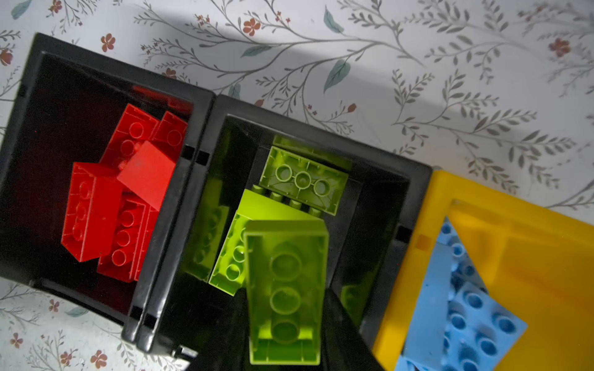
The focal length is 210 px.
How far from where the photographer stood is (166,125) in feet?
0.561

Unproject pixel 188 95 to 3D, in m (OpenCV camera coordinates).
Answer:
(-0.055, -0.045, 0.115)

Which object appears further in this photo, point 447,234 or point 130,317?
point 447,234

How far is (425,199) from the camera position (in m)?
0.104

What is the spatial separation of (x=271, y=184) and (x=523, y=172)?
0.208m

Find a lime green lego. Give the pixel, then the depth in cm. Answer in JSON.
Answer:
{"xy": [286, 257], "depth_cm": 8.1}

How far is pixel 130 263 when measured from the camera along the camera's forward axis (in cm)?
17.3

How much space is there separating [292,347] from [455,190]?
0.101m

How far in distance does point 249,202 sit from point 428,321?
128 mm

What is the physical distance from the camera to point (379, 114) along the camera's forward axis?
18.2 centimetres

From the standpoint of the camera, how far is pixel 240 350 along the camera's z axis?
7.8 centimetres

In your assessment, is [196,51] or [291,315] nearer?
[291,315]

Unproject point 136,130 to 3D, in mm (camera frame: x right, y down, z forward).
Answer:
(-127, -40, 175)

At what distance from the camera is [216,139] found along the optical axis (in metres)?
0.113

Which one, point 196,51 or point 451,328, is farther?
point 196,51

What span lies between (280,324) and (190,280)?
7.9 centimetres

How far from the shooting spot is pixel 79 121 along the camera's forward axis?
0.149 meters

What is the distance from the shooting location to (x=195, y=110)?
115mm
